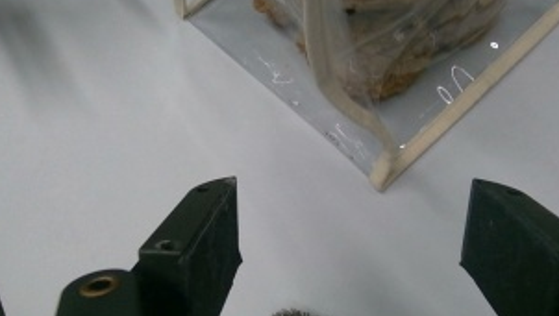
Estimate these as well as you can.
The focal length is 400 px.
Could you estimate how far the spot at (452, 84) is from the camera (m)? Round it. Approximately 0.26 meters.
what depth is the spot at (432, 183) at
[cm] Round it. Approximately 23 centimeters.
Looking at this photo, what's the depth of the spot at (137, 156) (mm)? Approximately 299 millimeters.
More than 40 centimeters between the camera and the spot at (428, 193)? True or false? False.
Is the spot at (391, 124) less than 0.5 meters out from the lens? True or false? True.
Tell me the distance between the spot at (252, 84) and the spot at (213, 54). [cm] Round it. Approximately 5 centimeters.
